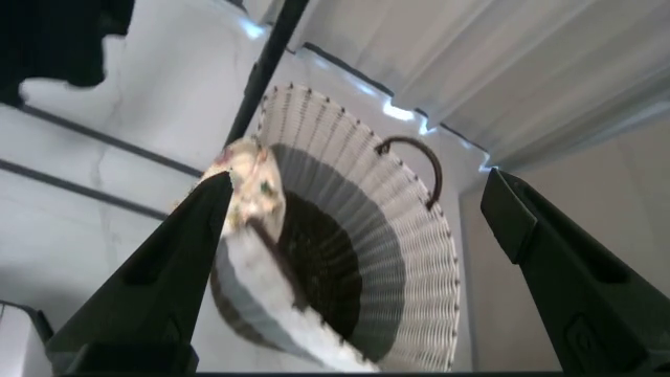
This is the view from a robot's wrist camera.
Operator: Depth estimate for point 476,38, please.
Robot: Approx. 43.5 inches.
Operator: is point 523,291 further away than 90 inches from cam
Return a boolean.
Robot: False
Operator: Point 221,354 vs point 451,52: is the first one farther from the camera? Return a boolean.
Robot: False
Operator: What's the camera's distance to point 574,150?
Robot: Approx. 43.4 inches.
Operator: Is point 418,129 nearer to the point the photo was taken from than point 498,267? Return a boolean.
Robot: False
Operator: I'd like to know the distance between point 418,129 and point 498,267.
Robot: Approx. 24.7 inches.
